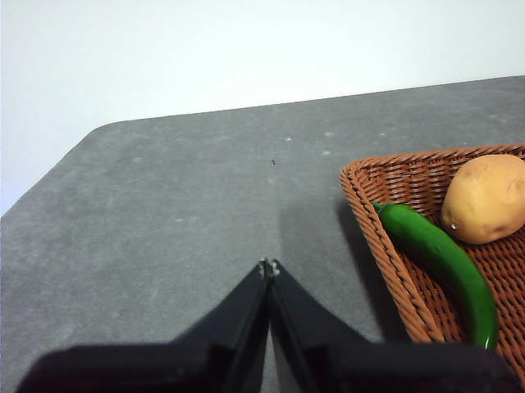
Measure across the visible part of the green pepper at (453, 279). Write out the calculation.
Physical span ≈ 12.6 cm
Endpoints: (397, 204), (498, 339)
Span in pixels = √((498 - 397)² + (339 - 204)²) = 169 px
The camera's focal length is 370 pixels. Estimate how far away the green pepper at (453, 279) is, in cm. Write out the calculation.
Depth = focal length × physical span / span in pixels = 370 × 12.6 / 169 = 27.6 cm
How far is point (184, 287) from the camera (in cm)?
31.8
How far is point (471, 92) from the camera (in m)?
0.698
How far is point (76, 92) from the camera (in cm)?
72.2
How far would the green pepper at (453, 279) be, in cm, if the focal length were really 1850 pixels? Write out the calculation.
Depth = focal length × physical span / span in pixels = 1850 × 12.6 / 169 = 137.9 cm
